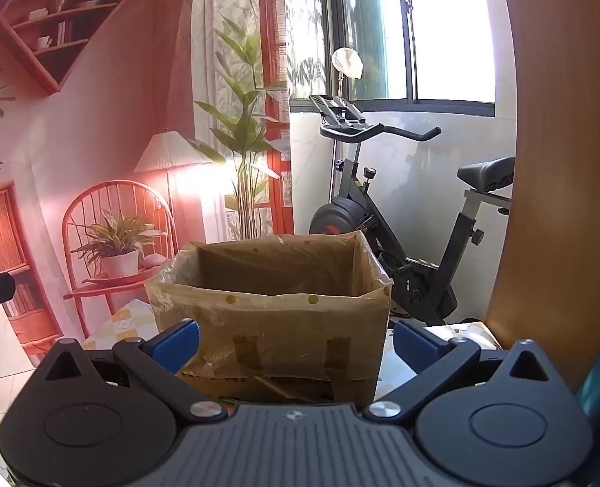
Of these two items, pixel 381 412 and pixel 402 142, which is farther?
pixel 402 142

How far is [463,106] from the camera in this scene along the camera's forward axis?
1151 millimetres

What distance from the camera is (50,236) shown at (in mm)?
759

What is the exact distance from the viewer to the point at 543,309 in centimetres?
46.9

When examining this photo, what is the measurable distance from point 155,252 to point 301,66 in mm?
1408

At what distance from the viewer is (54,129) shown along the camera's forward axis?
67.4cm

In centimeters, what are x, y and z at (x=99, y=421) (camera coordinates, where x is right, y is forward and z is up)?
(-4.0, 4.4, -3.6)

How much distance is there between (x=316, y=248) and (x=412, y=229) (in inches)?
43.70

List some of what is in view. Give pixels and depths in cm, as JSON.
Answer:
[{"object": "lined cardboard box", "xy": [281, 305], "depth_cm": 33.1}]

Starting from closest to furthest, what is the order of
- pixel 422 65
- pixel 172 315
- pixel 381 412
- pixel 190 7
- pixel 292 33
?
1. pixel 381 412
2. pixel 172 315
3. pixel 190 7
4. pixel 422 65
5. pixel 292 33

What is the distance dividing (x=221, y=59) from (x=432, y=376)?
1.148m

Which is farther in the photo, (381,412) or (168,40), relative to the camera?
(168,40)

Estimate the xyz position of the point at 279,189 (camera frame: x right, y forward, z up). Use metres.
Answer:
(-0.084, 1.237, 0.222)

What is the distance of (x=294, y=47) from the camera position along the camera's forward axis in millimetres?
1594

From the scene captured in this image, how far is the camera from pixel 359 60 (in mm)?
1540

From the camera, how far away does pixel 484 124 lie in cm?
100.1

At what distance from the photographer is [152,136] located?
2.884 feet

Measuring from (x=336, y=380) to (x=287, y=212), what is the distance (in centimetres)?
97.7
